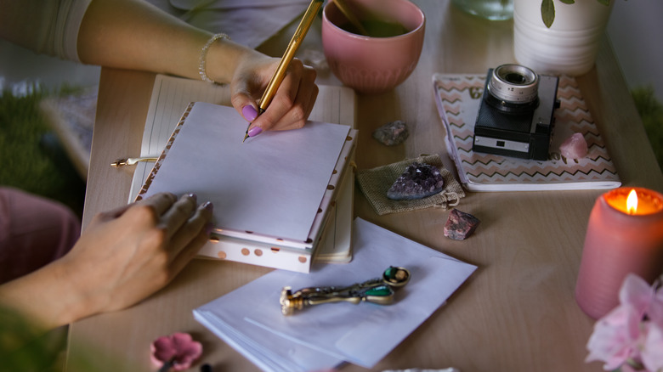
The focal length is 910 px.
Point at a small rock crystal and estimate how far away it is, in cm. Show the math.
Position in the image: (416, 183)
Endpoints: (387, 193), (441, 174)
Apparent size = √((441 - 387)² + (193 - 174)²) = 57 px
Actual size ≈ 5.4 cm
Distance from the camera = focal length × actual size / apparent size = 910 × 5.4 / 57 = 86.2 cm
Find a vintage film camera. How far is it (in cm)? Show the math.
Position in the image: (516, 113)
Endpoints: (507, 155), (526, 67)
Apparent size = √((526 - 507)² + (155 - 67)²) = 90 px
Actual size ≈ 8.8 cm
Distance from the camera = focal length × actual size / apparent size = 910 × 8.8 / 90 = 89.0 cm
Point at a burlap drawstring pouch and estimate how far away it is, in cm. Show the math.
Position in the image: (392, 172)
Endpoints: (359, 186), (462, 189)
Apparent size = √((462 - 359)² + (189 - 186)²) = 103 px
Actual size ≈ 9.7 cm
Distance from the camera = focal length × actual size / apparent size = 910 × 9.7 / 103 = 85.7 cm
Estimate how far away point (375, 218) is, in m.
0.834
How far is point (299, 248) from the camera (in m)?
0.761
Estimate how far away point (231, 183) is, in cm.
80.6
